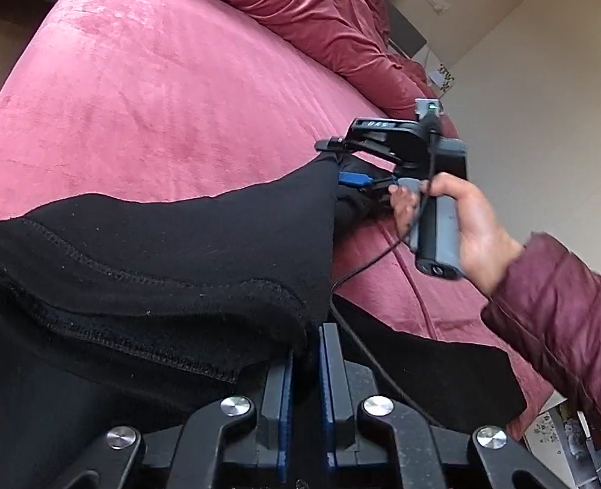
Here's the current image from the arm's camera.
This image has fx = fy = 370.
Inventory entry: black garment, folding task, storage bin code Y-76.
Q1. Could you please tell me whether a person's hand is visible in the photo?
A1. Yes, a hand is visible.

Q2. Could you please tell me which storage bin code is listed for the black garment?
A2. The storage bin code listed for the black garment is Y-76.

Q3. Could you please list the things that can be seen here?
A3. Black fabric, pink covering, dark red puffy fabric, gripper jaws, handheld gripper device, cable, hand, maroon sleeve, wall.

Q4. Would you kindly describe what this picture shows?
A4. A gripper at the bottom of the view holds black fabric over a pink surface, while a hand in a maroon sleeve holds another gripper device on the right.

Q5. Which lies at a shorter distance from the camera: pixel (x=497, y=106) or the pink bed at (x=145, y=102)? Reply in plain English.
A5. Of pixel (x=497, y=106) and the pink bed at (x=145, y=102), nearest the camera position is the pink bed at (x=145, y=102).

